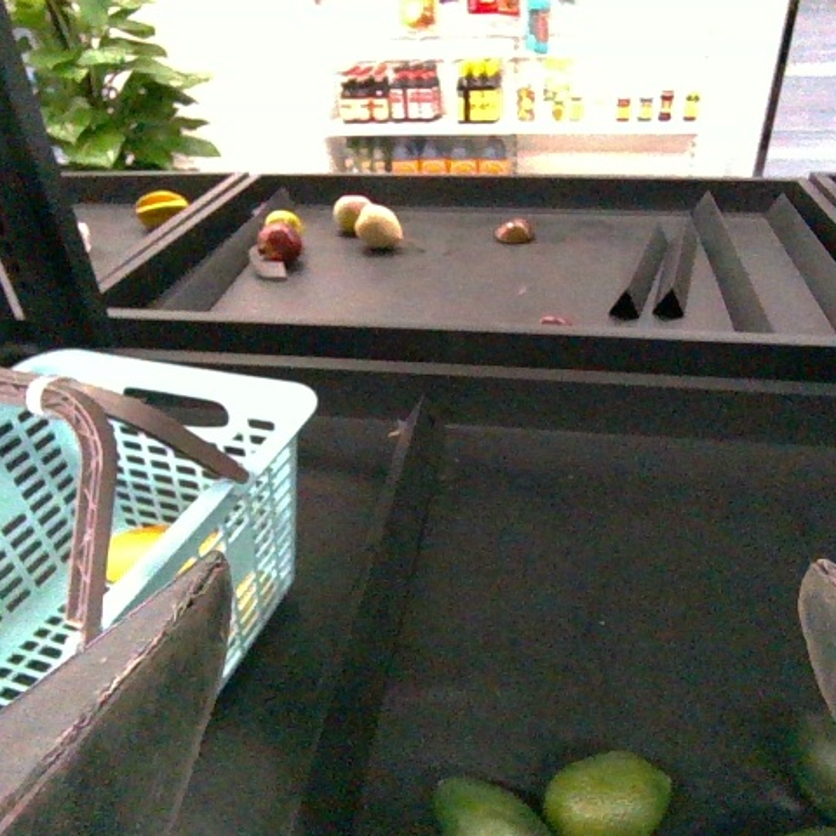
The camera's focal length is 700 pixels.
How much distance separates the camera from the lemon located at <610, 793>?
42.4cm.
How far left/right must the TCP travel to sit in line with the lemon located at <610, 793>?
8.5cm to the right.
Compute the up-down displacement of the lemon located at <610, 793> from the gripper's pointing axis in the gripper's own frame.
33.8cm down.
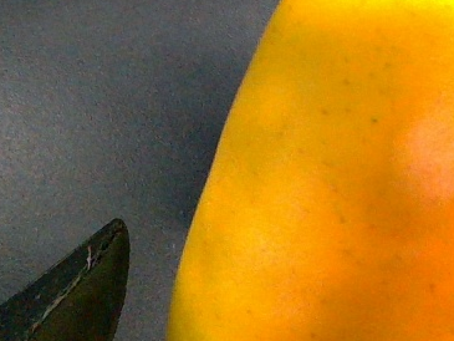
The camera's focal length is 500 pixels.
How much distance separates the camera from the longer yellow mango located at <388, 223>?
6.4cm.
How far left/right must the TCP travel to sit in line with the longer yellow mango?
0.5cm to the right.
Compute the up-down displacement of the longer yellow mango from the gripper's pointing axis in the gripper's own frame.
2.7cm up.
